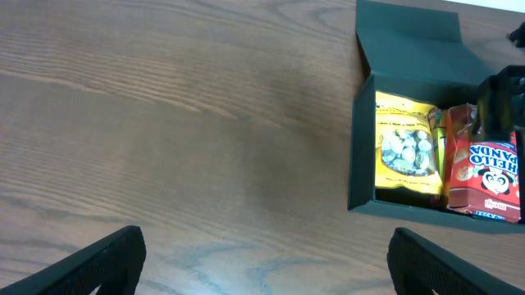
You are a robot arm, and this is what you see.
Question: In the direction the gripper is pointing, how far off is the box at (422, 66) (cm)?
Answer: 34.4 cm

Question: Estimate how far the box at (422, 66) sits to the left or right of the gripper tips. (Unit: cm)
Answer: 23.8 cm right

